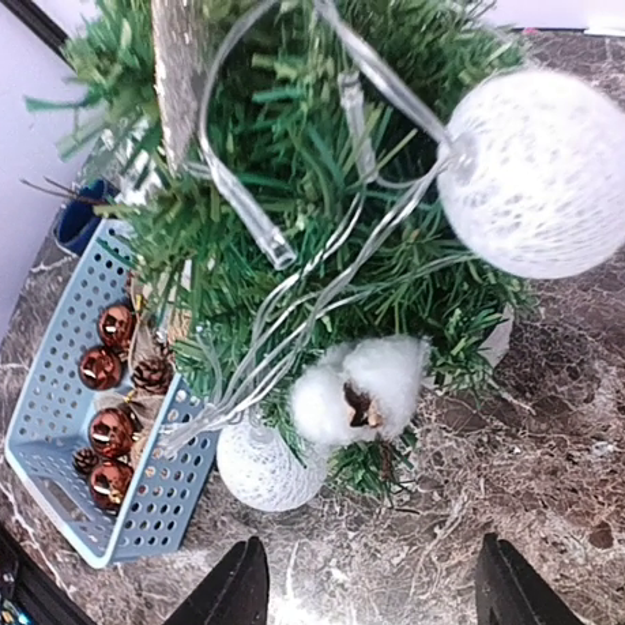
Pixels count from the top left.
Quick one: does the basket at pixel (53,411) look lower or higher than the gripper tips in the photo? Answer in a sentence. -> In the photo, the basket at pixel (53,411) appears higher than the gripper tips.
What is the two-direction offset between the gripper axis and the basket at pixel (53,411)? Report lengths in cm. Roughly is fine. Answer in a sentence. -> Aligning the claw with the basket at pixel (53,411) in the gripper's own frame takes 32 centimeters left and 16 centimeters down.
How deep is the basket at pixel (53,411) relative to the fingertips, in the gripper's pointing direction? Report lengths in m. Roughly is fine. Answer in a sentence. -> Measured along the approach axis, the fingertips are short of the basket at pixel (53,411) by 0.26 meters.
